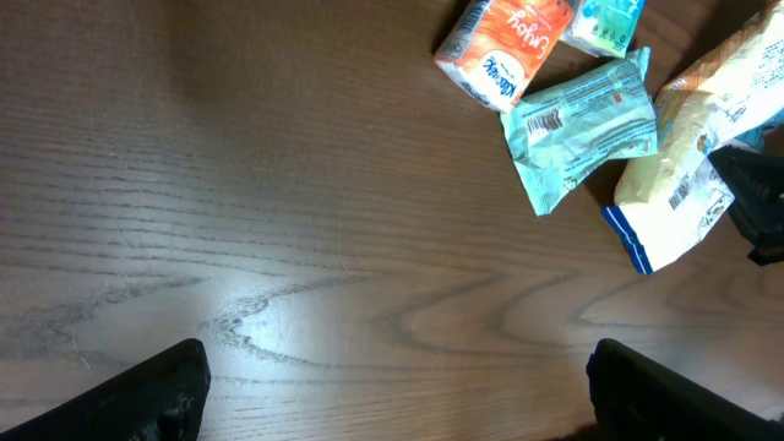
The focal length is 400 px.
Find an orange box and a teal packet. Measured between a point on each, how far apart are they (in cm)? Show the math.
Orange box: pixel (505, 36), depth ≈ 21.8 cm
Teal packet: pixel (581, 124), depth ≈ 26.0 cm
Offset in the image plane ≈ 7.3 cm
Depth offset = 26.0 − 21.8 = 4.2 cm
Distance = √(offset in the image plane² + depth offset²) = √(7.3² + 4.2²) = 8.4 cm
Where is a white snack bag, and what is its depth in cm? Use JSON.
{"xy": [723, 98], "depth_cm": 30.8}
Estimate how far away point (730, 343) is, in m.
0.526
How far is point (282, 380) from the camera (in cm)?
27.3
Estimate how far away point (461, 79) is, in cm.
22.8
